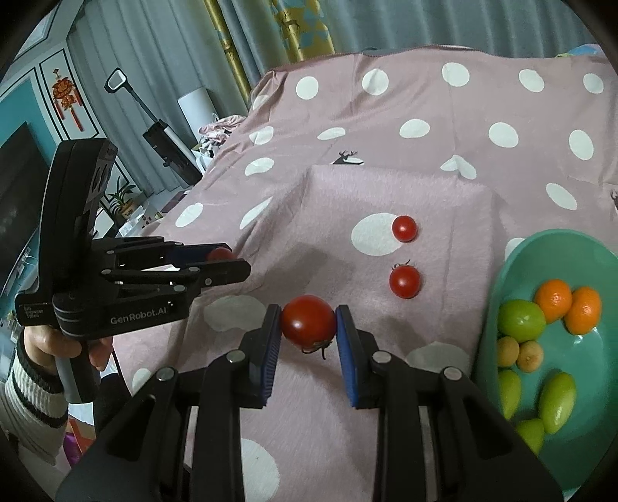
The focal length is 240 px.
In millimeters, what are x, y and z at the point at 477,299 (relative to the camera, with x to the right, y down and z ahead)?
(134, 38, 152)

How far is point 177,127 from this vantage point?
127.2 centimetres

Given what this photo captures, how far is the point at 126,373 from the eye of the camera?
0.732 ft

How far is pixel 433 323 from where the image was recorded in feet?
0.56

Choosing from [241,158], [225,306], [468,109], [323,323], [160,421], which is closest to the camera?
[160,421]

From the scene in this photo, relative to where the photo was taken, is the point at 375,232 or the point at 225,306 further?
the point at 375,232

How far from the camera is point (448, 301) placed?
0.575ft

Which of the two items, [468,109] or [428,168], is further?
[468,109]

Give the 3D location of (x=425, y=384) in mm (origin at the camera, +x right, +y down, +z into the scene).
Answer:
(39, 45, 65)

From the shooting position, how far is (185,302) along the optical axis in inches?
4.52

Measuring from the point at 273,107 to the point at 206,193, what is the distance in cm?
33.2

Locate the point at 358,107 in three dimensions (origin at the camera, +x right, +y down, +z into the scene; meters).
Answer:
(0.118, -0.359, 0.501)

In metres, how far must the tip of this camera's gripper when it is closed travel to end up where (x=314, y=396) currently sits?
0.07

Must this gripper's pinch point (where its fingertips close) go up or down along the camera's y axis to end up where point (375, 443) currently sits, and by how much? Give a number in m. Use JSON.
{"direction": "down", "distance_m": 0.090}

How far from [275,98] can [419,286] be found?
638 mm

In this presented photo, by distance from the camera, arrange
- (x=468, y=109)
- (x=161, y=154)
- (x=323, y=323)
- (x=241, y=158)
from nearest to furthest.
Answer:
(x=323, y=323) < (x=468, y=109) < (x=241, y=158) < (x=161, y=154)

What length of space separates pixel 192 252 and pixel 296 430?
16.4 centimetres

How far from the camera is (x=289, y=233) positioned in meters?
0.32

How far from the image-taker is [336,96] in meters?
0.51

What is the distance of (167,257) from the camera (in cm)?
16.9

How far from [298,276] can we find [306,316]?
15.9 centimetres

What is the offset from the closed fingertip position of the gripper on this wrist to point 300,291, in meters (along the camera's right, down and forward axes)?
(-0.012, 0.006, 0.122)

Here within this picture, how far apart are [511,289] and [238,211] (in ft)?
1.31

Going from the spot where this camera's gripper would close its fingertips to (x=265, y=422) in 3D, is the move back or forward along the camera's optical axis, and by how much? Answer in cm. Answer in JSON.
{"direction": "forward", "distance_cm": 2.2}

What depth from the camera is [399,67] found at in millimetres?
405

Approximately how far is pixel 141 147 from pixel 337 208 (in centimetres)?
209.5

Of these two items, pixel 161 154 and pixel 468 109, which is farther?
pixel 161 154
